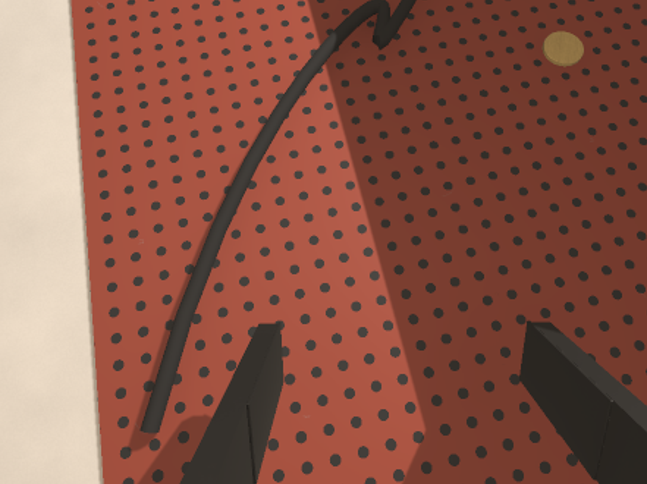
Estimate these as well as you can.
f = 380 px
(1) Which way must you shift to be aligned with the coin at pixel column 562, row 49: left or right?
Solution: Right.
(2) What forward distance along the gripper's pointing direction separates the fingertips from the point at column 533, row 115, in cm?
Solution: 7.5 centimeters.
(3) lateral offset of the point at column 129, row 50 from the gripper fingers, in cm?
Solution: Left: 12.3 centimeters.
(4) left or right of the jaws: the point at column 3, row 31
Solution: Left.
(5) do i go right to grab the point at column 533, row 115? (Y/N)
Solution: Y.
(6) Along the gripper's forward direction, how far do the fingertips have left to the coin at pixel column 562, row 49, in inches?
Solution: 3.6 inches.
